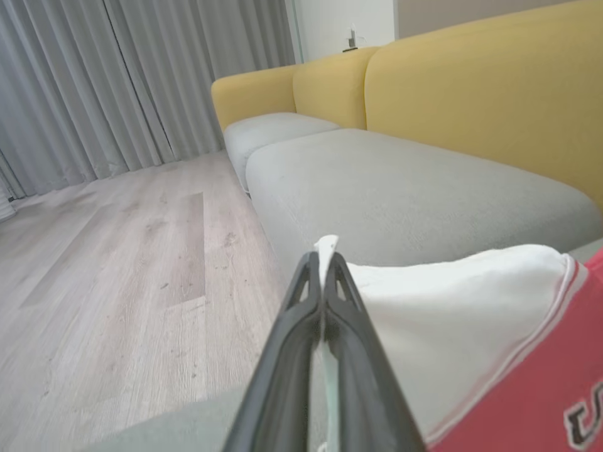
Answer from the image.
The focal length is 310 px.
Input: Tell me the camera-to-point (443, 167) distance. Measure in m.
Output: 0.70
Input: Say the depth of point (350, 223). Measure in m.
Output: 0.55
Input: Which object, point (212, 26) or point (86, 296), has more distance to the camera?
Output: point (212, 26)
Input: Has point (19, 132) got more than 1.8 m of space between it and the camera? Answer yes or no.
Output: Yes
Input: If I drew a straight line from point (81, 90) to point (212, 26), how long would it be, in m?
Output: 1.29
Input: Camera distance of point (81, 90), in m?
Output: 2.81
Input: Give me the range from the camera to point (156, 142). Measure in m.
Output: 3.15
